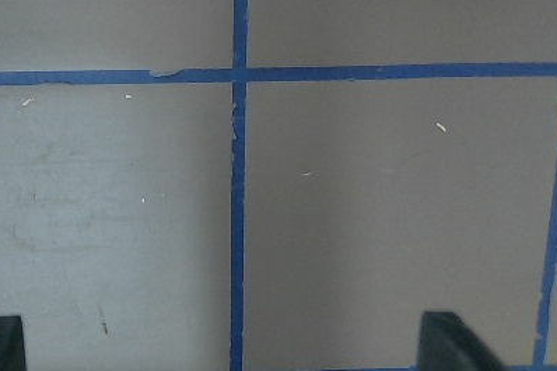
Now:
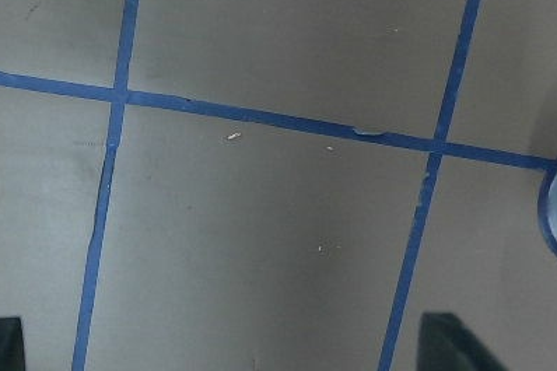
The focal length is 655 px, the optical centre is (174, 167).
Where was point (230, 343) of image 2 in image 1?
[76, 312]
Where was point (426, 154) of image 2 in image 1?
[229, 85]
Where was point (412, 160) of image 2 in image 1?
[216, 93]
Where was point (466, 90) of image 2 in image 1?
[255, 10]
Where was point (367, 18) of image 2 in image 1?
out of view
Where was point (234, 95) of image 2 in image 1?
[18, 60]
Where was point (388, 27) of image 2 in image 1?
out of view
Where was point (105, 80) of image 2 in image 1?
out of view
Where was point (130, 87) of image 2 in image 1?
out of view
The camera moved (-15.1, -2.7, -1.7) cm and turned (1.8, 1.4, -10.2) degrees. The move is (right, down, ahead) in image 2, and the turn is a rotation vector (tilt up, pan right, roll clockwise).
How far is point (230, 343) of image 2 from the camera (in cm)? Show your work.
Same point in image 1: (76, 312)
Lens distortion: small
With the camera's turn undone = (76, 312) rotated by (-1.8, -1.4, 10.2) degrees = (33, 313)
Disparity in x = 33 - 230 = -197 px
Pixels from centre = 33 - 174 = -141 px
Depth = (focal length × move right - pixels from centre × move ahead) / disparity = (655 × (-15.1) - (-141) × (-1.7)) / (-197) = (-9890.5 - 239.7) / (-197) = -10130.2 / (-197) = 51.4 cm
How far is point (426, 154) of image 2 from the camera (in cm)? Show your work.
Same point in image 1: (229, 85)
Lens distortion: small
With the camera's turn undone = (229, 85) rotated by (-1.8, -1.4, 10.2) degrees = (225, 115)
Disparity in x = 225 - 426 = -201 px
Pixels from centre = 225 - 174 = 51 px
Depth = (focal length × move right - pixels from centre × move ahead) / disparity = (655 × (-15.1) - 51 × (-1.7)) / (-201) = (-9890.5 - (-86.7)) / (-201) = -9803.8 / (-201) = 48.8 cm
